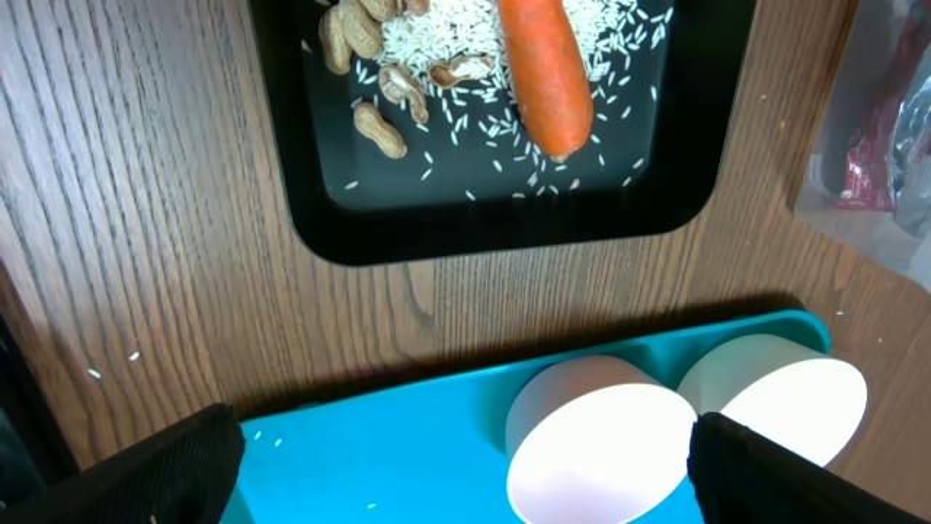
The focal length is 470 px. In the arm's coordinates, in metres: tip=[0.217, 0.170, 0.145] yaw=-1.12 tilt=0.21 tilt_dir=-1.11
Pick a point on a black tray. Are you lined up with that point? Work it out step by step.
Black tray: pixel (405, 219)
Where the gripper would land: (399, 198)
Gap right in the picture ≈ 0.002 m
Gap up in the picture ≈ -0.009 m
Picture right, in the arm's axes = (cos(yaw), sin(yaw)) = (cos(-1.12), sin(-1.12)) = (0.436, -0.900)
Picture up, in the arm's axes = (-sin(yaw), cos(yaw)) = (0.900, 0.436)
Move = gap right × picture right + gap up × picture up = 0.002 × (0.436, -0.900) + (-0.009) × (0.900, 0.436) = (-0.007, -0.006) m
Goal = tip + move = (0.217, 0.170) + (-0.007, -0.006) = (0.210, 0.164) m
Distance to move = √((-0.007)² + (-0.006)²) = 0.009 m
Lined up (within 0.02 m)? 0.009 < 0.02, so yes
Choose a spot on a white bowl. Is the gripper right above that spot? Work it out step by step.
White bowl: pixel (790, 392)
Where the gripper would land: (399, 198)
Gap right in the picture ≈ 0.223 m
Gap up in the picture ≈ -0.119 m
Picture right, in the arm's axes = (cos(yaw), sin(yaw)) = (cos(-1.12), sin(-1.12)) = (0.436, -0.900)
Picture up, in the arm's axes = (-sin(yaw), cos(yaw)) = (0.900, 0.436)
Move = gap right × picture right + gap up × picture up = 0.223 × (0.436, -0.900) + (-0.119) × (0.900, 0.436) = (-0.010, -0.253) m
Goal = tip + move = (0.217, 0.170) + (-0.010, -0.253) = (0.207, -0.083) m
Distance to move = √((-0.010)² + (-0.253)²) = 0.253 m
Lined up (within 0.02 m)? 0.253 ≥ 0.02, so no
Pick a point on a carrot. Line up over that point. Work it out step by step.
Carrot: pixel (547, 67)
Where the gripper would land: (399, 198)
Gap right in the picture ≈ 0.059 m
Gap up in the picture ≈ 0.060 m
Picture right, in the arm's axes = (cos(yaw), sin(yaw)) = (cos(-1.12), sin(-1.12)) = (0.436, -0.900)
Picture up, in the arm's axes = (-sin(yaw), cos(yaw)) = (0.900, 0.436)
Move = gap right × picture right + gap up × picture up = 0.059 × (0.436, -0.900) + 0.060 × (0.900, 0.436) = (0.080, -0.027) m
Goal = tip + move = (0.217, 0.170) + (0.080, -0.027) = (0.297, 0.143) m
Distance to move = √(0.080² + (-0.027)²) = 0.084 m
Lined up before moving (within 0.02 m)? 0.084 ≥ 0.02, so no
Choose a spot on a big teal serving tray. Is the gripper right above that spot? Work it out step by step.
Big teal serving tray: pixel (386, 456)
Where the gripper would land: (399, 198)
Gap right in the picture ≈ -0.018 m
Gap up in the picture ≈ -0.170 m
Picture right, in the arm's axes = (cos(yaw), sin(yaw)) = (cos(-1.12), sin(-1.12)) = (0.436, -0.900)
Picture up, in the arm's axes = (-sin(yaw), cos(yaw)) = (0.900, 0.436)
Move = gap right × picture right + gap up × picture up = -0.018 × (0.436, -0.900) + (-0.170) × (0.900, 0.436) = (-0.161, -0.058) m
Goal = tip + move = (0.217, 0.170) + (-0.161, -0.058) = (0.056, 0.112) m
Distance to move = √((-0.161)² + (-0.058)²) = 0.171 m
Lined up (within 0.02 m)? 0.171 ≥ 0.02, so no
